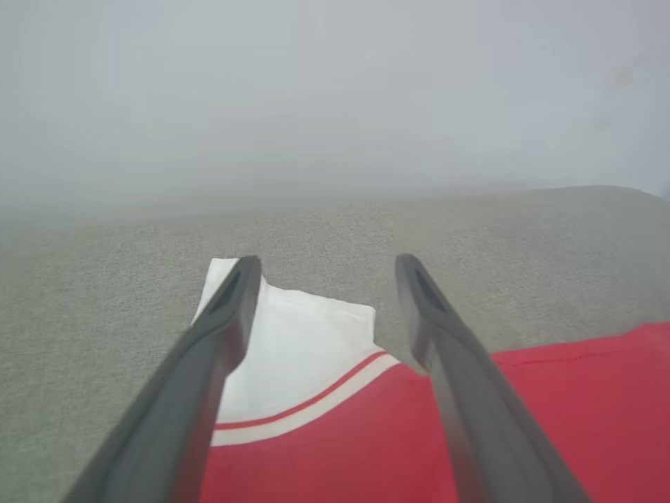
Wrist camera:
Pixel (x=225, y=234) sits 32.9 cm from the camera.
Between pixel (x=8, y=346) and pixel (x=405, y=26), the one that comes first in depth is pixel (x=8, y=346).
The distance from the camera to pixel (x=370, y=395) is 22.3 cm.
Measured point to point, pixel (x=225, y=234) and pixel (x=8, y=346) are 17.4 cm apart.
